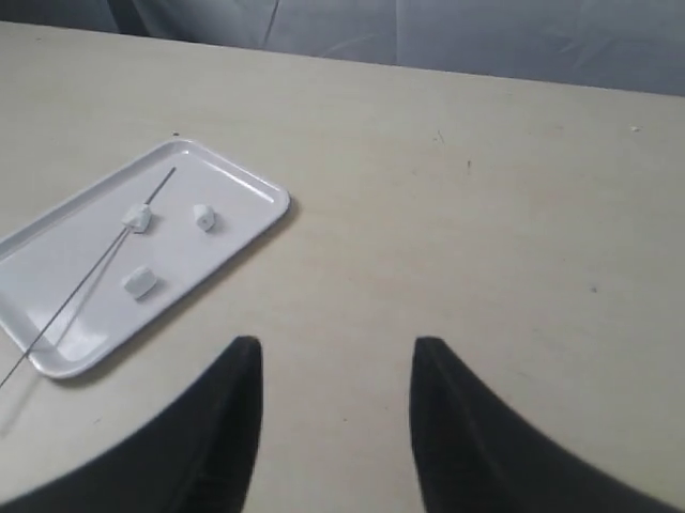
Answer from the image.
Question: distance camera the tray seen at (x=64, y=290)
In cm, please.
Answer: Approximately 47.6 cm.

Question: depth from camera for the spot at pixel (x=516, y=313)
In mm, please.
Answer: 429 mm, roughly.

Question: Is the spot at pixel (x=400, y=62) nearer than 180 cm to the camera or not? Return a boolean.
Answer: True

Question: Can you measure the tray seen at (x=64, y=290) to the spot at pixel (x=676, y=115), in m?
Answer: About 0.665 m.

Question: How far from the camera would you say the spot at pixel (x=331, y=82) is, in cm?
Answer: That's 70.2 cm.

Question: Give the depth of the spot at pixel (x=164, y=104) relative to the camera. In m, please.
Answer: 0.693 m or so.

